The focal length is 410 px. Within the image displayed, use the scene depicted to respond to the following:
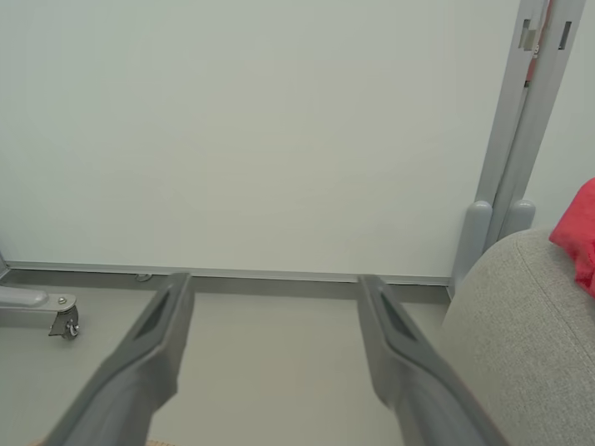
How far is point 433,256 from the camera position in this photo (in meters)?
0.760

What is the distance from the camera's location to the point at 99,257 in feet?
2.666

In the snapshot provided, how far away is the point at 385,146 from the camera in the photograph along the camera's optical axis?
67.0 centimetres

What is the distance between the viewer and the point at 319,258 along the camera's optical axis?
0.778 meters

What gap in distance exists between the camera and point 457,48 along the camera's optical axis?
0.601 meters

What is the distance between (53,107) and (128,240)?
0.893 feet

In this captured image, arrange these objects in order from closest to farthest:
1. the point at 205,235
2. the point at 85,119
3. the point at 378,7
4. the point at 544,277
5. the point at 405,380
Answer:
the point at 405,380
the point at 544,277
the point at 378,7
the point at 85,119
the point at 205,235

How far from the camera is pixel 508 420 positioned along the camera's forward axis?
326mm

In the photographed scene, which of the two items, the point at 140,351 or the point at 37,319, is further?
the point at 37,319

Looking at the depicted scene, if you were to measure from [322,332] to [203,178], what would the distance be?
356 millimetres

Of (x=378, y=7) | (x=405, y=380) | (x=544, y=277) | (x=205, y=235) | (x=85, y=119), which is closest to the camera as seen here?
(x=405, y=380)

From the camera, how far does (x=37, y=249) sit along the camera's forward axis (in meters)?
0.812

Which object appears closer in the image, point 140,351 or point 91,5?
point 140,351

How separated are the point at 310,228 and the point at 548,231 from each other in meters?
0.389

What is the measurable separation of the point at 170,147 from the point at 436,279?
1.761 feet

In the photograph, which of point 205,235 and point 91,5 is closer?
point 91,5

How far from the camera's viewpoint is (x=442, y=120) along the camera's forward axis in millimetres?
647

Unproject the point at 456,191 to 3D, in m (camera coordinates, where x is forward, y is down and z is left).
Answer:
(0.698, -0.049, -0.258)

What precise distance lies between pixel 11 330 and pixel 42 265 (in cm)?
14.9

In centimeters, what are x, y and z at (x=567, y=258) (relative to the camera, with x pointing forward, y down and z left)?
(37.9, 3.2, -23.8)

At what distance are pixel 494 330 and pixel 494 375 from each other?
0.041 metres

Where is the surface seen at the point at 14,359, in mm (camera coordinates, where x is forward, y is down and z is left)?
(696, 254, 526)

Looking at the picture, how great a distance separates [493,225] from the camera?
0.720m
